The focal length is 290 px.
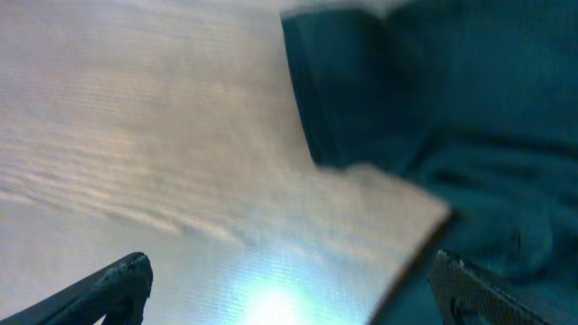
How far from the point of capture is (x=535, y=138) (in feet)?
0.79

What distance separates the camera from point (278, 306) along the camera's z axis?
0.818ft

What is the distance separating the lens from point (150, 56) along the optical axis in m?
0.29

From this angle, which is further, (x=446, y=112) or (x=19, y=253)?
(x=19, y=253)

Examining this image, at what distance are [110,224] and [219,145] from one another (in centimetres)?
12.8

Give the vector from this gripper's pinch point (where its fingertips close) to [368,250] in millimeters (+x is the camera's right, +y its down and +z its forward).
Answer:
(66, 40, 152)

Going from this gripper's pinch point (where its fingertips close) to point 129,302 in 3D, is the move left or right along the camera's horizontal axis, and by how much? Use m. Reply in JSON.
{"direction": "left", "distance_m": 0.045}

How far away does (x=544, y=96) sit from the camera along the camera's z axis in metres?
0.24

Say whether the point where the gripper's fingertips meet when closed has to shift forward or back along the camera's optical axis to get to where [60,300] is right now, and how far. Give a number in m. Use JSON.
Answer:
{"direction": "back", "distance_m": 0.033}

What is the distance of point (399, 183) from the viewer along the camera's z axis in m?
0.25

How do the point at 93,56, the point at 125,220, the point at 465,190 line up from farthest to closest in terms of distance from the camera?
the point at 93,56 → the point at 125,220 → the point at 465,190

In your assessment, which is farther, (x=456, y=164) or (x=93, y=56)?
(x=93, y=56)

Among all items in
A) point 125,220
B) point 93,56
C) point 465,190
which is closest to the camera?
point 465,190

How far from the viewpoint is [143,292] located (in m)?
0.09

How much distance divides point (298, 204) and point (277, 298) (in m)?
0.08

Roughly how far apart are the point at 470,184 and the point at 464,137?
0.132 feet

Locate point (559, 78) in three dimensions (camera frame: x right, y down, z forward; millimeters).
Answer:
(224, -71, 242)

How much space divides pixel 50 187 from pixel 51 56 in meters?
0.14

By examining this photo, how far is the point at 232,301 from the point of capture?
0.833 feet

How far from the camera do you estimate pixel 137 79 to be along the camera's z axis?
0.29 meters

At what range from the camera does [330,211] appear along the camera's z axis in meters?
0.26

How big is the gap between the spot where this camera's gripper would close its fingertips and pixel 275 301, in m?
0.18

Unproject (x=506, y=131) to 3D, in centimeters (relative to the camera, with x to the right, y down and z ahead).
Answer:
(18.1, -2.7, 24.5)

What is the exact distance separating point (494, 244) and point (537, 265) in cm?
3.4

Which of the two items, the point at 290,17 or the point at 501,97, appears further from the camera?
the point at 290,17

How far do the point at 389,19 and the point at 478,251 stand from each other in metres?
0.21

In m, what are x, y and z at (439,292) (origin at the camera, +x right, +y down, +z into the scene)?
(0.045, 0.039, 0.088)
